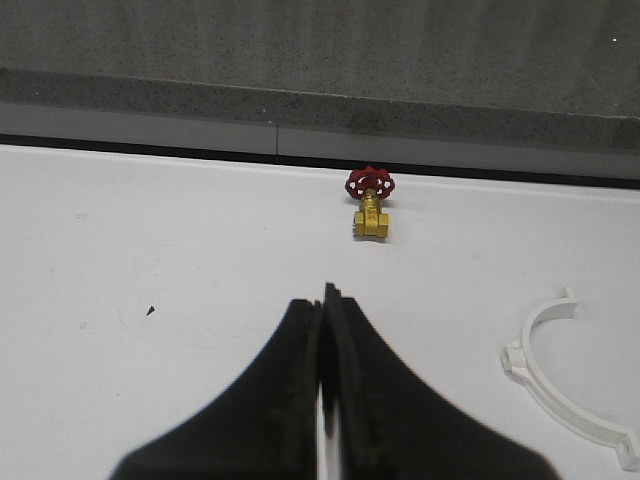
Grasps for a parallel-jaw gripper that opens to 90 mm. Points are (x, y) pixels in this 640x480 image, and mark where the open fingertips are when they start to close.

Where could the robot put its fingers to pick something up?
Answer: [[353, 205], [385, 209]]

